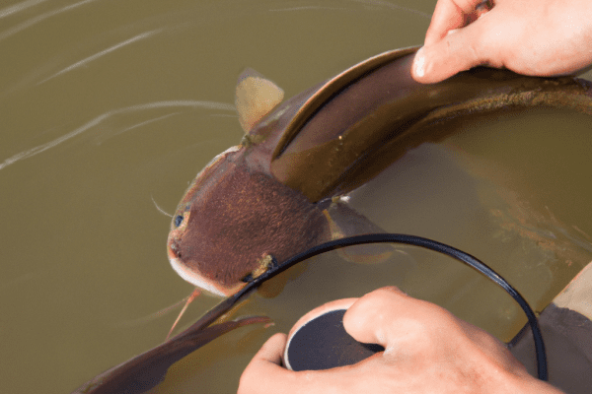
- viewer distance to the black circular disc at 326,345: 41.2 cm
